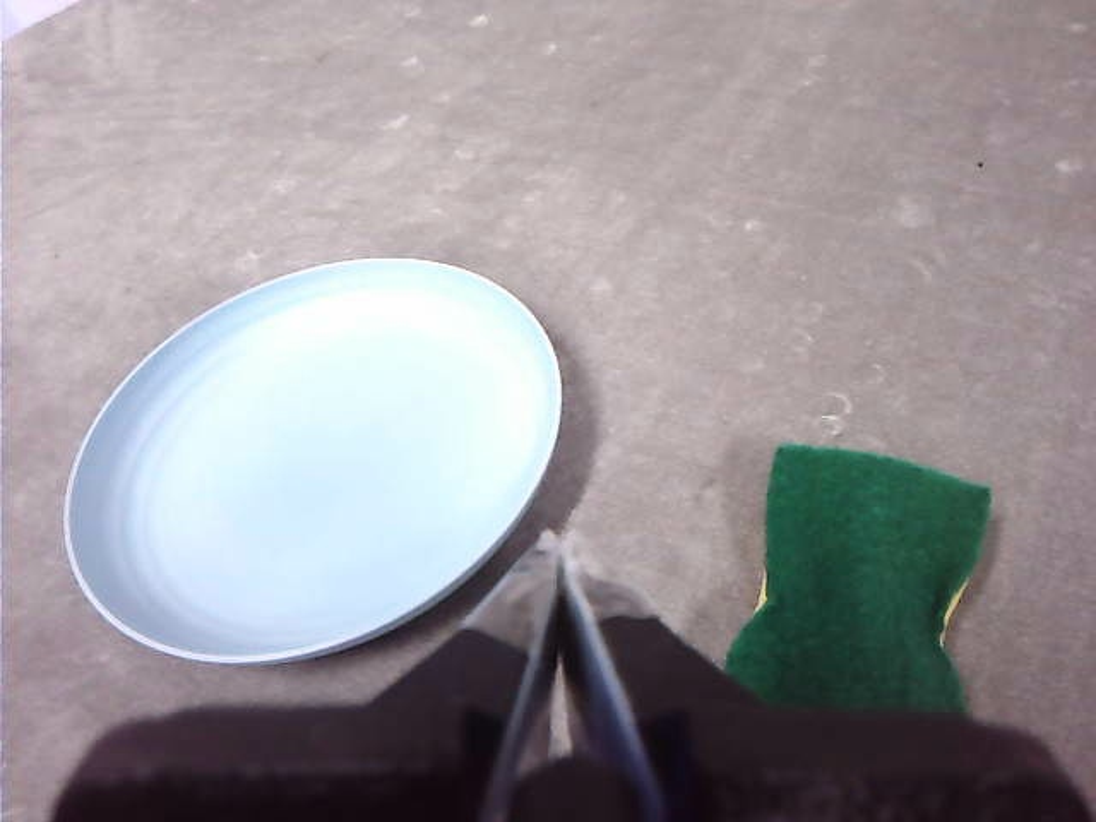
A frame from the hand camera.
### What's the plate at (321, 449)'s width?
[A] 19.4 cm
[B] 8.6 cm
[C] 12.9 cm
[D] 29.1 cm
A

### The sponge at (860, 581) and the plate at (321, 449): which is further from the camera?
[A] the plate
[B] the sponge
A

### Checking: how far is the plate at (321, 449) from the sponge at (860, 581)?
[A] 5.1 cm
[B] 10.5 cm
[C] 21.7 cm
C

